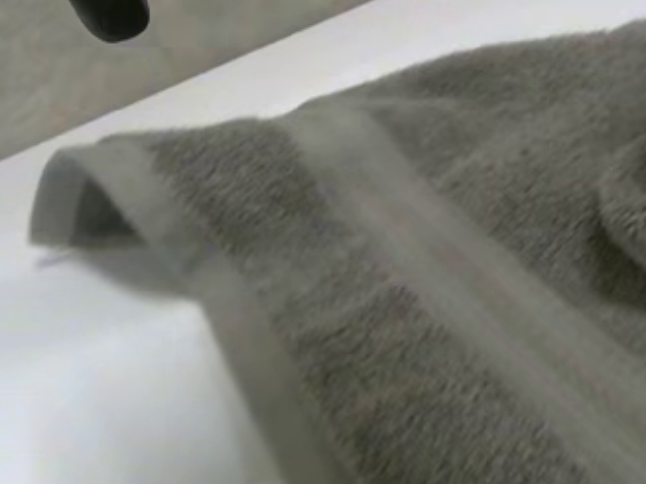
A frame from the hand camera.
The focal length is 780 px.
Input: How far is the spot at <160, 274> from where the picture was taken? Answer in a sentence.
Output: From the lens, the spot at <160, 274> is about 35.9 centimeters away.
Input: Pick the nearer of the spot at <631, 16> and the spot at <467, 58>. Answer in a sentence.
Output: Of the spot at <467, 58> and the spot at <631, 16>, the one nearer the lens is the spot at <467, 58>.
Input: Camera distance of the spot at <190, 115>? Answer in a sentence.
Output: The distance from the camera to the spot at <190, 115> is 58.6 centimeters.
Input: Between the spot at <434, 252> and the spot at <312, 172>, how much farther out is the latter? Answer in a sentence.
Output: Taking the spot at <434, 252> as the reference, the spot at <312, 172> is farther away by 4.7 centimeters.
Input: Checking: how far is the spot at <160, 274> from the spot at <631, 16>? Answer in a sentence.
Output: From the spot at <160, 274> to the spot at <631, 16> it is 34.1 centimeters.
